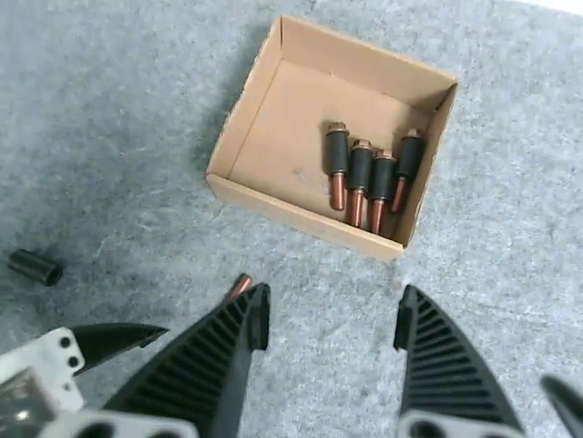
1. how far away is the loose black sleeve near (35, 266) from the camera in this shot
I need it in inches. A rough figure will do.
Maybe 12 inches.
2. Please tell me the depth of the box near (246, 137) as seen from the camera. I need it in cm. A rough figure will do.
Its depth is about 36 centimetres.
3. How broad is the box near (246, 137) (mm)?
About 158 millimetres, judging by the image.
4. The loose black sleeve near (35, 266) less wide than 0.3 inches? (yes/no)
No.
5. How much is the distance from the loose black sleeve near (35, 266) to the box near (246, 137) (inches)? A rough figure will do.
8 inches or so.
